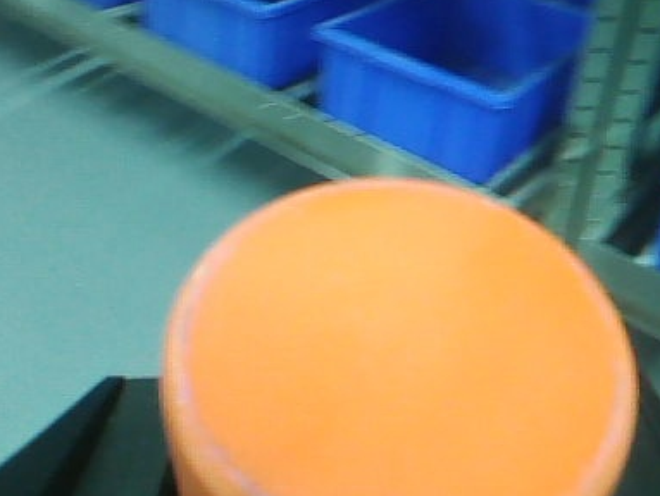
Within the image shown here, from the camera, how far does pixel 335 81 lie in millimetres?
1375

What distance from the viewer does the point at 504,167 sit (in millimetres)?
1322

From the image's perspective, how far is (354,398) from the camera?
0.088 m

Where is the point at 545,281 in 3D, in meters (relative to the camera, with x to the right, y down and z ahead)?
(0.025, 0.004, 0.098)

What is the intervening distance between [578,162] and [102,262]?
0.959 metres

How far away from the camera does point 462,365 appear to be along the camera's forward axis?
91 mm

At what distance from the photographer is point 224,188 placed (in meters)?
1.874

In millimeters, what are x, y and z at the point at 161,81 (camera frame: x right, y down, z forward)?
(-331, -326, 1657)

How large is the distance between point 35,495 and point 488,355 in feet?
0.162

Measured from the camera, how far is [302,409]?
8.7 cm

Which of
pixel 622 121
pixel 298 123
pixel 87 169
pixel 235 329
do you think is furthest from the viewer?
pixel 87 169

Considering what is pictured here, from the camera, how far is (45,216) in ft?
5.989

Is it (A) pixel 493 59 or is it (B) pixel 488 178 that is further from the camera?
(A) pixel 493 59

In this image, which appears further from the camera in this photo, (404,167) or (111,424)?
(404,167)

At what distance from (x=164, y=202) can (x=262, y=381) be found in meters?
1.793

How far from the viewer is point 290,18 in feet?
4.828

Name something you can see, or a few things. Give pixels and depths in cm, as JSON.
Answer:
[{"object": "large orange cylinder", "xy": [397, 362], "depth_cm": 9.1}]
